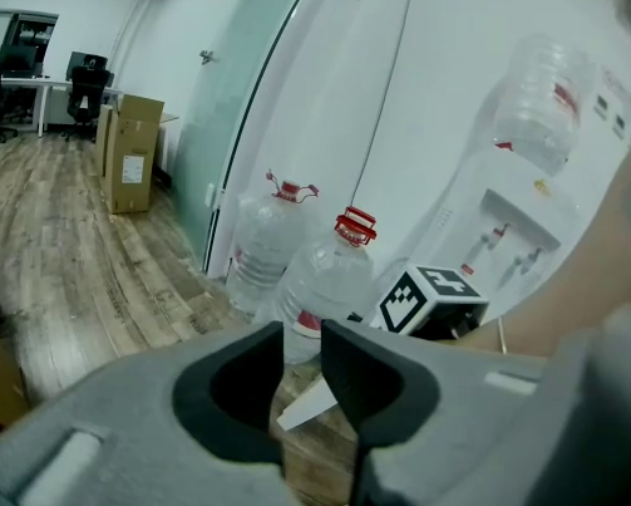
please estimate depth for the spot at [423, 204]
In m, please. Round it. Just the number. 0.61
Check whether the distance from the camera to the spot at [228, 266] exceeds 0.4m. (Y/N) Y
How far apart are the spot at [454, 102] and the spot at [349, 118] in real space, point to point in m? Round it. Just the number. 0.40
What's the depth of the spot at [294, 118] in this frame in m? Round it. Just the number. 0.62
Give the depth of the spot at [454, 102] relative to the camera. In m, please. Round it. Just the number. 0.45
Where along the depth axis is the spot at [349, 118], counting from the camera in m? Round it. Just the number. 0.62
